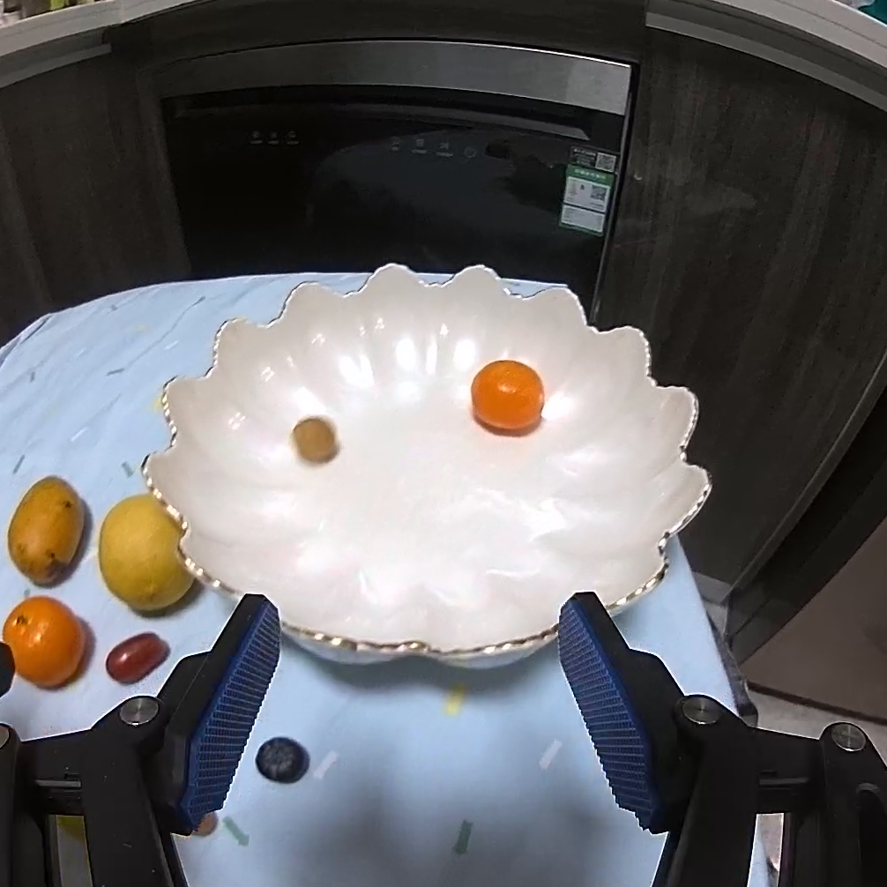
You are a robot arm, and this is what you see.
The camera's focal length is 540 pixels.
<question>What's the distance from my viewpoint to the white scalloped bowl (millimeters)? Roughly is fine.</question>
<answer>283 mm</answer>
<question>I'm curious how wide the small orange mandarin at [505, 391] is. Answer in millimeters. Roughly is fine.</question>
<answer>45 mm</answer>
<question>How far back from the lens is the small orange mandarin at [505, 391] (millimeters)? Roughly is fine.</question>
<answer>320 mm</answer>
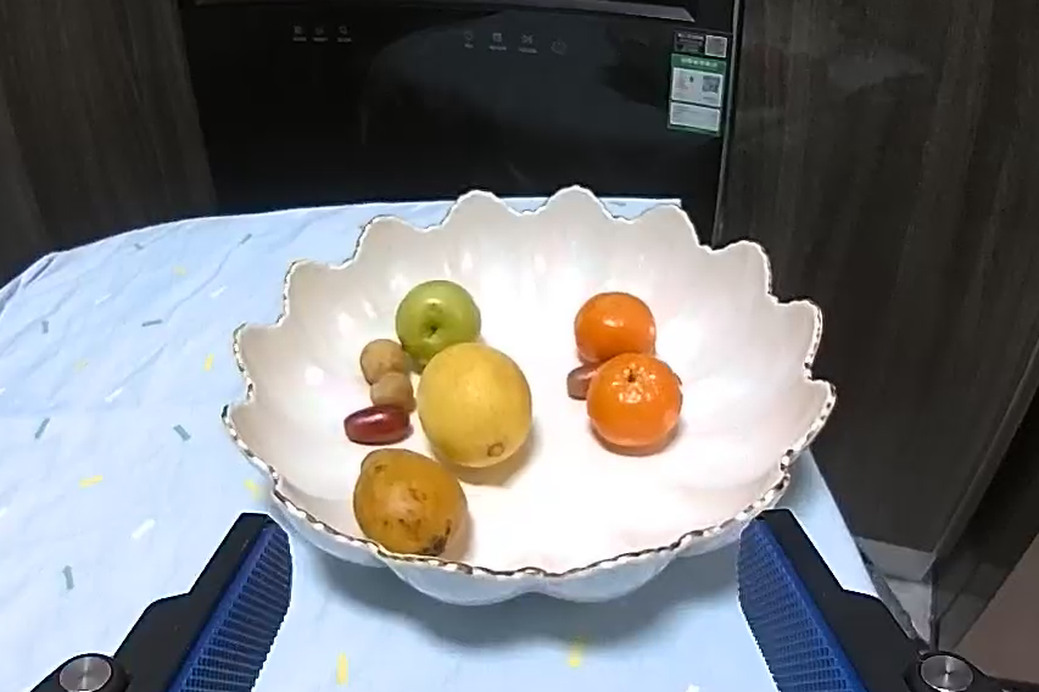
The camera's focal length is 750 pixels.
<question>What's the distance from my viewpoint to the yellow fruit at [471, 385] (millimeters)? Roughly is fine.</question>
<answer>338 mm</answer>
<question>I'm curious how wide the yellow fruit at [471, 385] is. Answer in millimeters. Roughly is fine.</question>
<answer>52 mm</answer>
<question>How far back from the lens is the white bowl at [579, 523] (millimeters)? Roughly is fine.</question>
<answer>331 mm</answer>
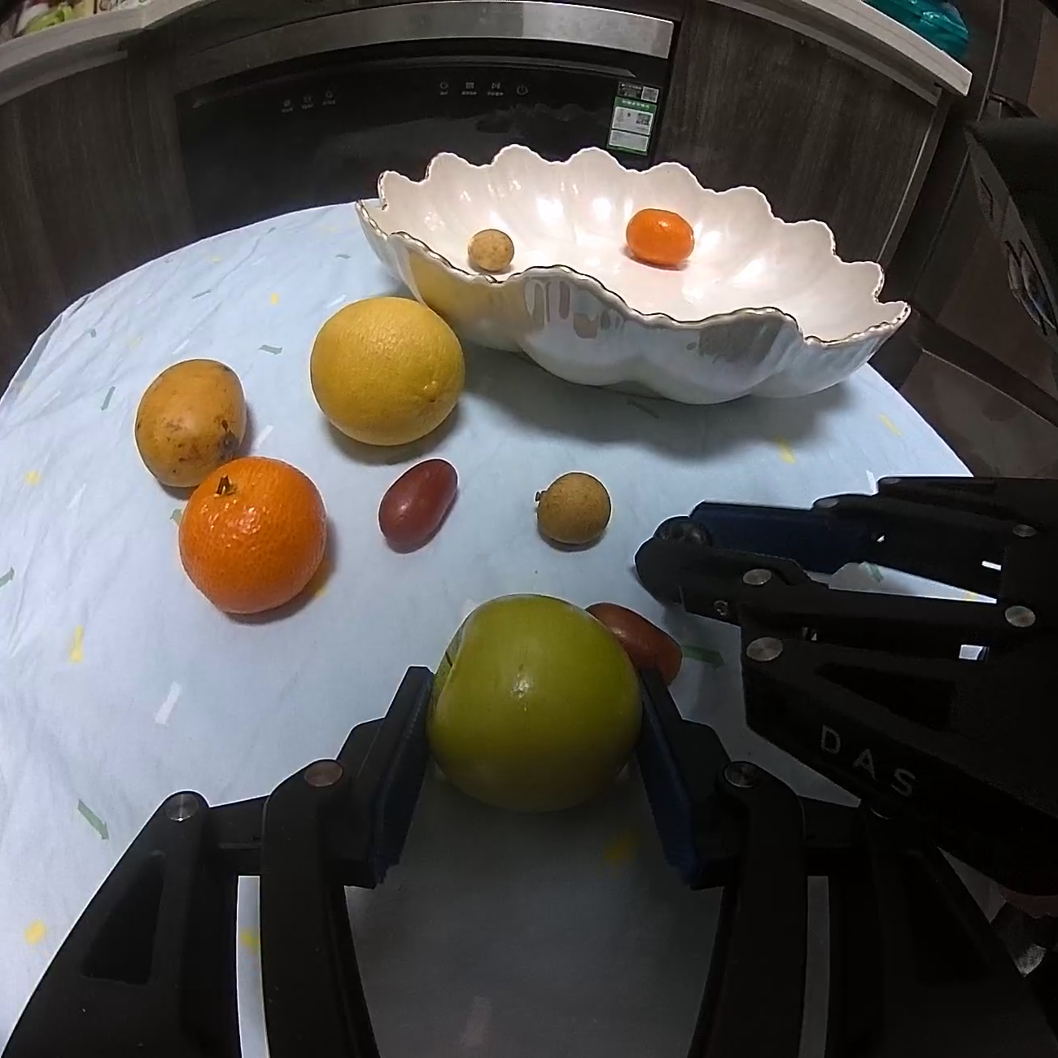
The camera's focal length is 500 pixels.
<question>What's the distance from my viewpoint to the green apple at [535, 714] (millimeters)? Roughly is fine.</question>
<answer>85 mm</answer>
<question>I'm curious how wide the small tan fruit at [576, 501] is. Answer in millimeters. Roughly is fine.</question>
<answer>23 mm</answer>
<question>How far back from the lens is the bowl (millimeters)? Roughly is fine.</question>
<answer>124 mm</answer>
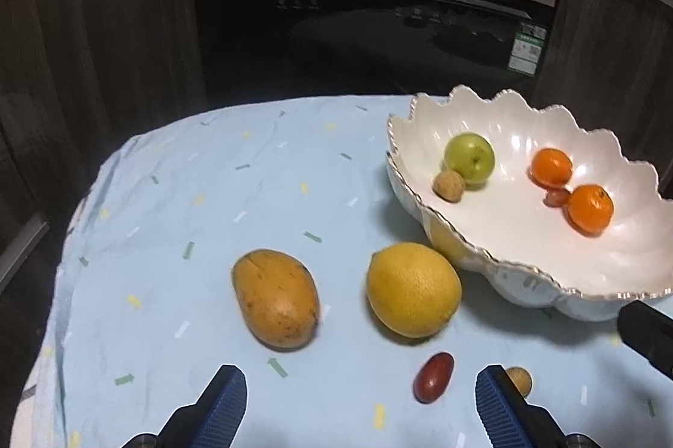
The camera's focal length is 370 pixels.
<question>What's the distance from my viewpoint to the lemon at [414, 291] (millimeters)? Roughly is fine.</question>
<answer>204 mm</answer>
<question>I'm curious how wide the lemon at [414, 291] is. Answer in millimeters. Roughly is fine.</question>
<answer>53 mm</answer>
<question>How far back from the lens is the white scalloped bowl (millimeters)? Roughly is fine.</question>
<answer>294 mm</answer>
